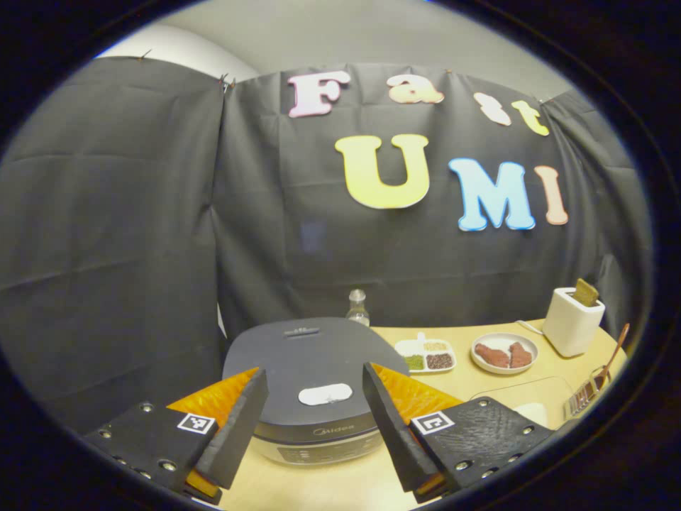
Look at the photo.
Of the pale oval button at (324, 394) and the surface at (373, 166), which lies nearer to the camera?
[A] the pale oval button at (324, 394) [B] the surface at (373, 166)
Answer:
A
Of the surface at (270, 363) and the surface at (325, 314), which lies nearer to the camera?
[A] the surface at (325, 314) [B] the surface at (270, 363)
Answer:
B
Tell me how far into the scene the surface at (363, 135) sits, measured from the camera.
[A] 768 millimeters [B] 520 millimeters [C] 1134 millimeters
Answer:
A
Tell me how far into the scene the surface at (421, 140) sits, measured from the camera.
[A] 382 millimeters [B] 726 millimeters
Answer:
B
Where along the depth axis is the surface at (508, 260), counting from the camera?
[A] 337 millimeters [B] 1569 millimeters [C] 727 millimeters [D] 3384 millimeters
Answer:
C
